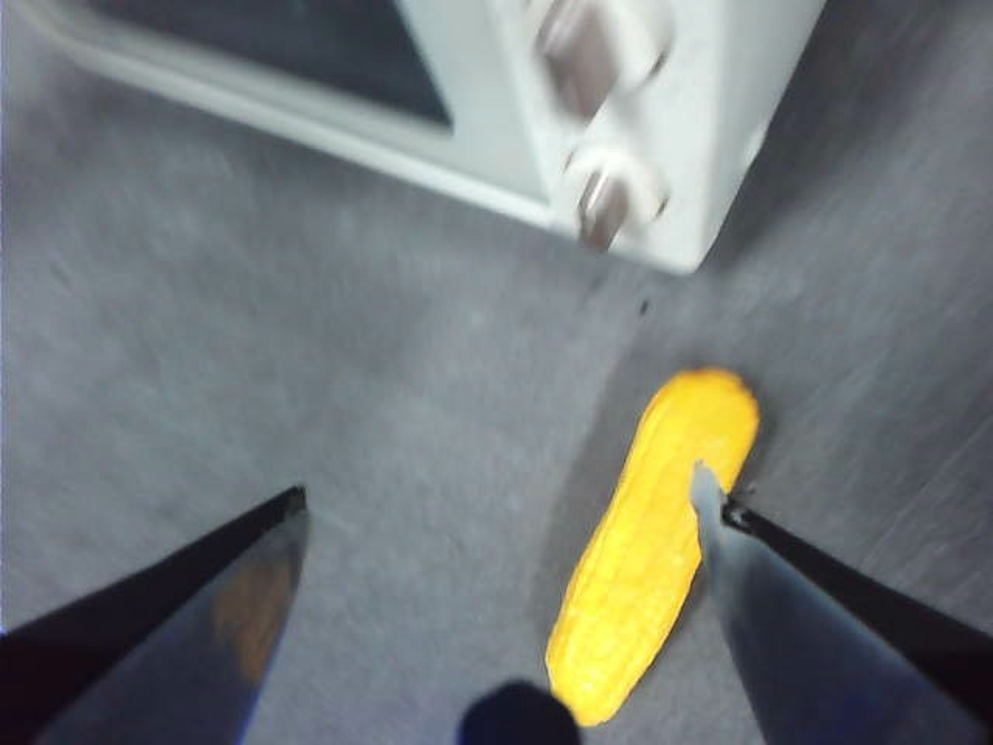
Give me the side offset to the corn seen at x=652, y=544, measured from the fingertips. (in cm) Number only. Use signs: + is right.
5.0
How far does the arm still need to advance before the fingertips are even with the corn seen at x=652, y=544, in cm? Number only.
8.9
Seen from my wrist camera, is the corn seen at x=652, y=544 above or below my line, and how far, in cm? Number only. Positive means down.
7.2
